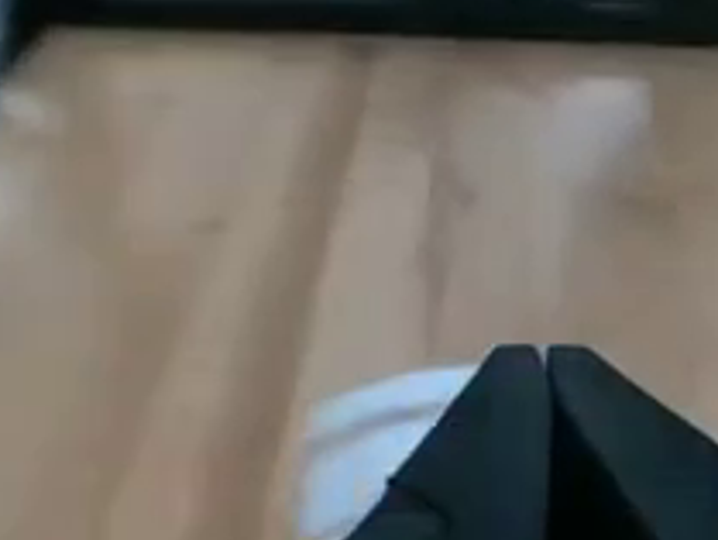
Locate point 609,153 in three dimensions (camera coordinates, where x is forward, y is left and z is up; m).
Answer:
(0.490, -0.113, 0.052)

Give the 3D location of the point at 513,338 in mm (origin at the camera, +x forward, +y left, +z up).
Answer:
(397, -56, -24)

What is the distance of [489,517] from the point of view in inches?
2.79

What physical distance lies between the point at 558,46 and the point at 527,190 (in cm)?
13.7

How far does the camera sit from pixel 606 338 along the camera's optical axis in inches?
15.52

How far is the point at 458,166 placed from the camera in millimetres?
484

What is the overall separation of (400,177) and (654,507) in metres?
0.41

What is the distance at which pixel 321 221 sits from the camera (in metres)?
0.46

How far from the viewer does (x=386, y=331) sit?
404 millimetres

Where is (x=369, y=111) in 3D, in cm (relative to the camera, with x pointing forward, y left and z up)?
(52.5, -0.6, 7.5)

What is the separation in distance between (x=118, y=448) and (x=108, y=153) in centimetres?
18.2

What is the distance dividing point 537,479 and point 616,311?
0.34m

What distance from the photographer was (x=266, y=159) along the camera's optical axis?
49.6 cm

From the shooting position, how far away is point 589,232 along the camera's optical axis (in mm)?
444

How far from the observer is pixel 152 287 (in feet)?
1.41

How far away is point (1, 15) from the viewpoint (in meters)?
0.56
